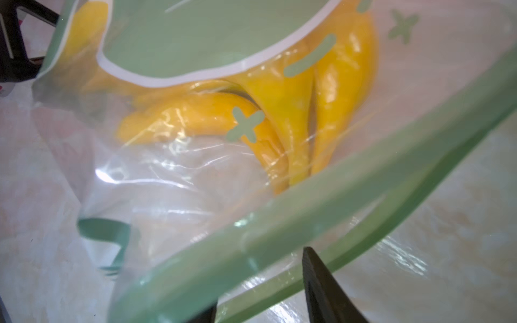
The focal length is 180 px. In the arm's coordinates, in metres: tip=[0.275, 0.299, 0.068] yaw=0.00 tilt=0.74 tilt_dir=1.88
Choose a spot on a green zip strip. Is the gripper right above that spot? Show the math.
Green zip strip: pixel (184, 285)
Spot straight below the gripper: (277, 241)
Gap right in the picture ≈ -0.080 m
Gap up in the picture ≈ -0.036 m
Picture right, in the arm's axes = (cos(yaw), sin(yaw)) = (cos(0.00), sin(0.00)) = (1.000, 0.000)
Picture up, in the arm's axes = (-sin(yaw), cos(yaw)) = (0.000, 1.000)
Move = gap right × picture right + gap up × picture up = -0.080 × (1.000, 0.000) + (-0.036) × (0.000, 1.000) = (-0.080, -0.036) m
Target = tip + move = (0.275, 0.299) + (-0.080, -0.036) = (0.195, 0.263) m
Length of the move = √((-0.080)² + (-0.036)²) = 0.088 m
Lined up (within 0.02 m)? 0.088 ≥ 0.02, so no
